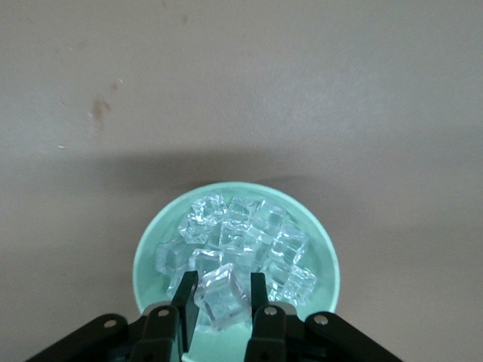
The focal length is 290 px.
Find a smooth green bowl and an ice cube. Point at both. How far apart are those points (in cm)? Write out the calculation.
Smooth green bowl: pixel (227, 345), depth ≈ 21.9 cm
Ice cube: pixel (300, 283), depth ≈ 21.2 cm
Difference across the image ≈ 7.3 cm
Depth difference = 21.9 − 21.2 = 0.7 cm
Total distance = √(difference across the image² + depth difference²) = √(7.3² + 0.7²) = 7.3 cm
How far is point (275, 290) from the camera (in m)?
0.22
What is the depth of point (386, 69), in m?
0.22
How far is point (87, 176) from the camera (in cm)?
23.6
